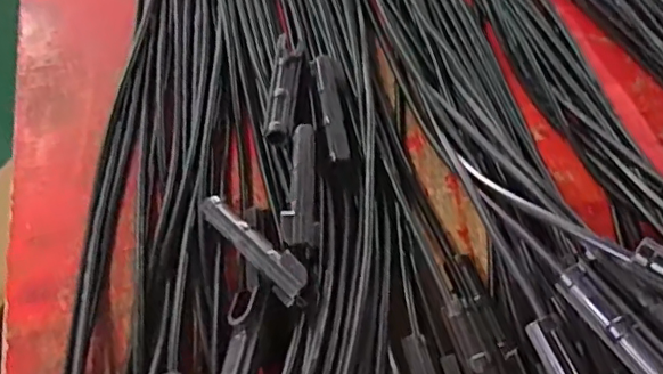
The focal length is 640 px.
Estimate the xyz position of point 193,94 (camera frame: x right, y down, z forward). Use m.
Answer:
(-0.157, -0.105, 0.728)

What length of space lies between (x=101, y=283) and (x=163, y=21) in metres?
0.348

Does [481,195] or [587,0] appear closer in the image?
[481,195]

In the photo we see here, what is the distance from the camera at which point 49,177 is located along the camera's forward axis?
2.267 ft

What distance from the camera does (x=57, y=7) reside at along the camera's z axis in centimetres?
81.7

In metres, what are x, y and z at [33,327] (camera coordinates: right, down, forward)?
(-0.275, 0.130, 0.591)

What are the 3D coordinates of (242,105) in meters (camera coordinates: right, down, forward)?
(-0.101, -0.092, 0.721)

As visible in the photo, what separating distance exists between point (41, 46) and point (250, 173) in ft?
1.078

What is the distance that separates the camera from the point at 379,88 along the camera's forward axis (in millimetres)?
743

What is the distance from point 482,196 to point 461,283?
0.082 meters

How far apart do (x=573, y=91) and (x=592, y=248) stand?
263 millimetres

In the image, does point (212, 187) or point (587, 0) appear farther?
point (587, 0)

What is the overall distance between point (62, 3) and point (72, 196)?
29.2 centimetres

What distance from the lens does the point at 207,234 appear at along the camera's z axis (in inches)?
24.64

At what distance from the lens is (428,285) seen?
592 mm

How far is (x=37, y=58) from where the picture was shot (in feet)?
2.540

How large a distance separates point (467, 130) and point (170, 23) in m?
0.388

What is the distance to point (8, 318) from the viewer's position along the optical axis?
59.5 centimetres

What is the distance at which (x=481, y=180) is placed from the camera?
0.608 meters

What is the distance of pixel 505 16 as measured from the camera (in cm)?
78.7

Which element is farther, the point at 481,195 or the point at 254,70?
the point at 254,70

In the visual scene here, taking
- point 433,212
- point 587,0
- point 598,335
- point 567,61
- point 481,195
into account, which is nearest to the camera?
point 598,335

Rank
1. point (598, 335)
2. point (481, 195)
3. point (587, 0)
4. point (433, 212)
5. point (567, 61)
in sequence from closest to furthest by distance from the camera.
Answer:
point (598, 335) → point (481, 195) → point (433, 212) → point (567, 61) → point (587, 0)
